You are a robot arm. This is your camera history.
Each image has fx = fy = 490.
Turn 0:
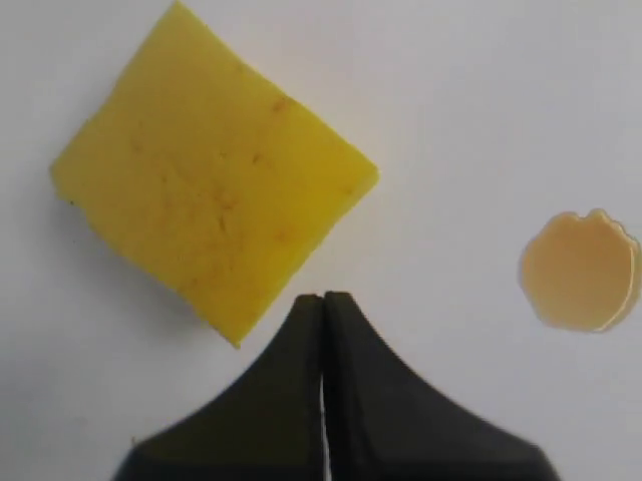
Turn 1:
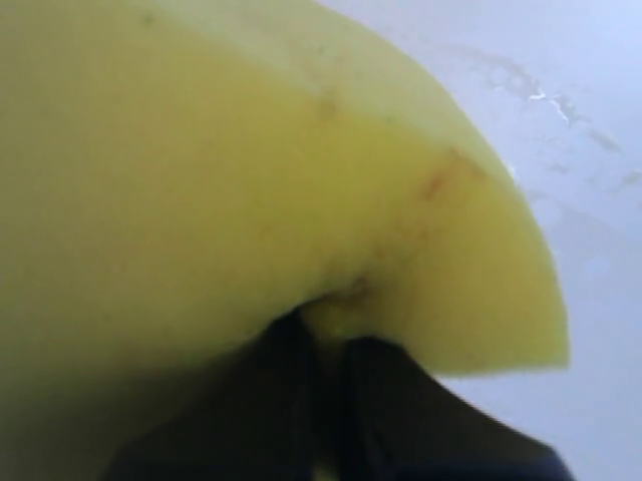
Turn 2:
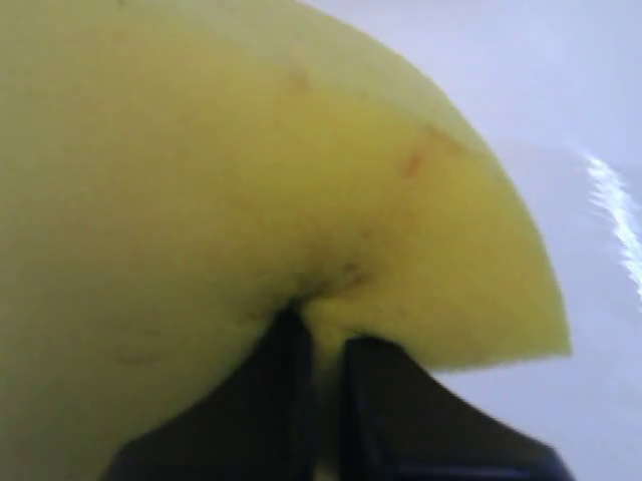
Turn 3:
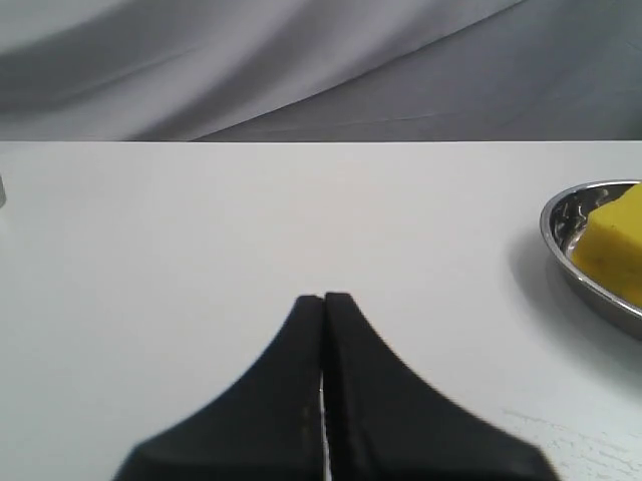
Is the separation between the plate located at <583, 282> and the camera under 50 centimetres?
Yes
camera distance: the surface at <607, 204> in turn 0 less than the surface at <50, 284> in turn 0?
Yes
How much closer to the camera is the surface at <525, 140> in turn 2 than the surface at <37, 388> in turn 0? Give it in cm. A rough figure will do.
17
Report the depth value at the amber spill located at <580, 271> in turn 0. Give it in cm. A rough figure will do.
24
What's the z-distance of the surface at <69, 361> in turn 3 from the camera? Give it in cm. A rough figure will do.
35
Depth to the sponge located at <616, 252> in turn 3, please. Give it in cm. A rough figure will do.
37
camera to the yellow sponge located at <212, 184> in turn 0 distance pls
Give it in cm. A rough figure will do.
21
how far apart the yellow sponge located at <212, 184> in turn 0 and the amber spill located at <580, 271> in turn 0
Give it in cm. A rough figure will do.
18
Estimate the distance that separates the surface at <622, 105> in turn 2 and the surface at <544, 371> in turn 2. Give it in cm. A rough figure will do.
8
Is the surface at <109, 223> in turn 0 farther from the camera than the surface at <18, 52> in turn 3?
No
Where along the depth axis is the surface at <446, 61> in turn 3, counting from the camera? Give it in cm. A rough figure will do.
103
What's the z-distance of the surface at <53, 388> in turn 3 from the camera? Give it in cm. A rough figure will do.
33
